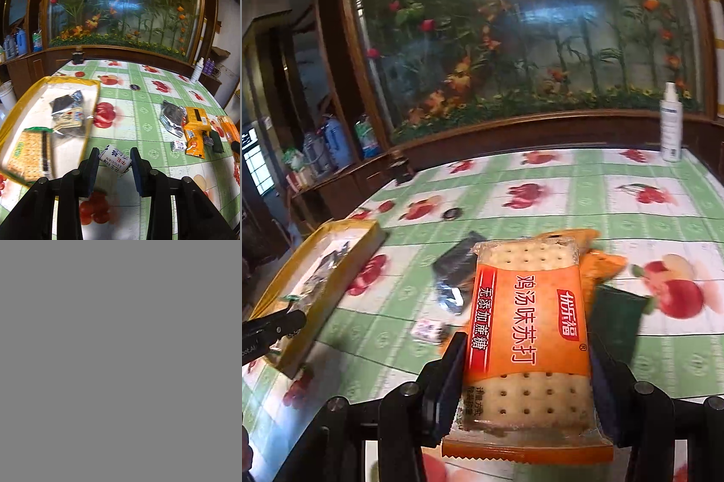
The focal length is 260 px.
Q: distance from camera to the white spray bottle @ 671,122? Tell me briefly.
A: Around 385 millimetres.
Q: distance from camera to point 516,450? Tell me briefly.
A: Around 68 millimetres.
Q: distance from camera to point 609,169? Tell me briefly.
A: Around 444 millimetres.
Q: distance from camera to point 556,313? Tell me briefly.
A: Around 109 millimetres.
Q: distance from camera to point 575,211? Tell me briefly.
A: Around 357 millimetres.
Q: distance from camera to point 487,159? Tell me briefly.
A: Around 640 millimetres.
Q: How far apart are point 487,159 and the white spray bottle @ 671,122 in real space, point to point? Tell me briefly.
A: Somewhere around 436 millimetres.
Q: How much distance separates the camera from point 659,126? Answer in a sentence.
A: I'd estimate 945 millimetres.
